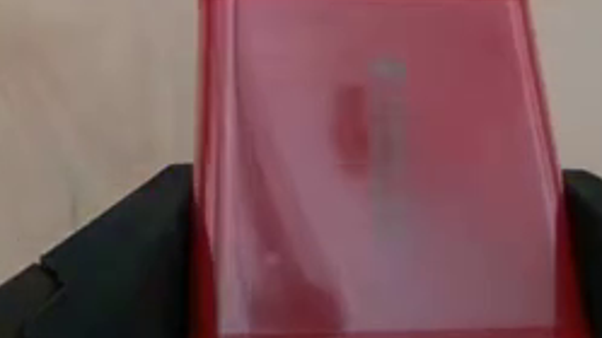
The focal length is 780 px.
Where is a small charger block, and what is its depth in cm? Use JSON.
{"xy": [383, 266], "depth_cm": 8.5}
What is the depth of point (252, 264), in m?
0.08
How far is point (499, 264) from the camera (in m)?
0.09
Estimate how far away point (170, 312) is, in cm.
8.3
